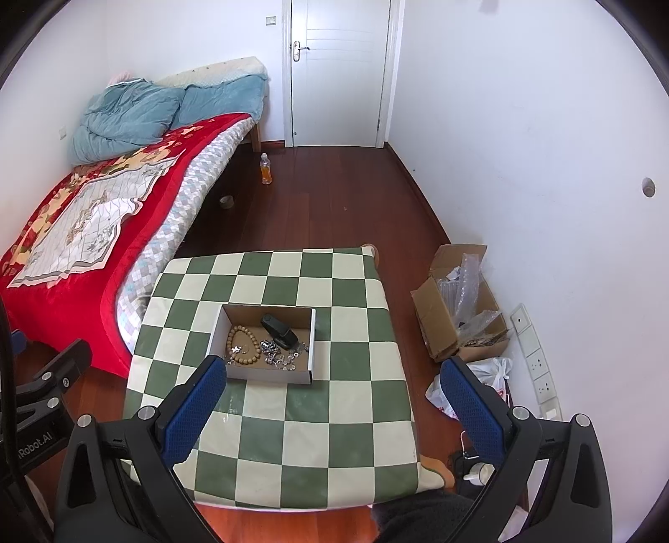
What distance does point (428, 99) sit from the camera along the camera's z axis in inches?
48.32

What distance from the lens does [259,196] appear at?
5.198ft

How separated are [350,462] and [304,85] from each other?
238.7cm

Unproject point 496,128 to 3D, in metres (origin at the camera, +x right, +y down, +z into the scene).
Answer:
(0.646, -0.616, 0.728)

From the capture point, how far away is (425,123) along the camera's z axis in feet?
4.392

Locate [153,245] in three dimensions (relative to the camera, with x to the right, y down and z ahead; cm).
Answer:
(-53.2, -11.5, 62.7)

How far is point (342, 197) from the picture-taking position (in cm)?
160.4

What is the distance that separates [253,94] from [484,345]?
2109mm

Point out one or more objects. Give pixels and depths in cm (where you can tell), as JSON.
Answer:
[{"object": "box", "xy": [272, 373], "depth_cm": 39.1}, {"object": "bracelet", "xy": [243, 347]}]

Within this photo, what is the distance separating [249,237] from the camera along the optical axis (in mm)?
1325

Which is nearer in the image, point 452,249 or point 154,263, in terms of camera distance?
point 154,263

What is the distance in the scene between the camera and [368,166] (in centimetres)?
193.0

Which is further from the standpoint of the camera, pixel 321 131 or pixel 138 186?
pixel 321 131

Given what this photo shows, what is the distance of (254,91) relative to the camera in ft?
4.869

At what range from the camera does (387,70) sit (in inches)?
62.27

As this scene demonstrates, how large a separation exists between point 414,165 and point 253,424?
1.811 meters

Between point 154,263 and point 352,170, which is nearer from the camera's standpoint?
point 154,263

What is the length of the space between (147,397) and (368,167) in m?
2.043
